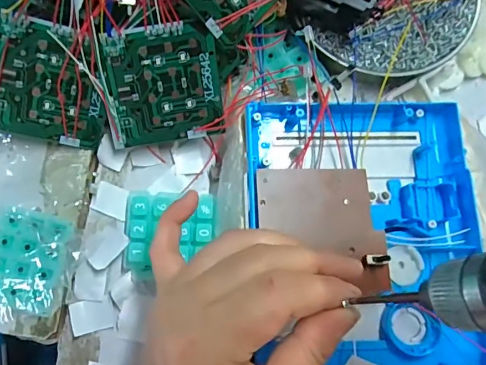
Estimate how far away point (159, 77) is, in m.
0.265
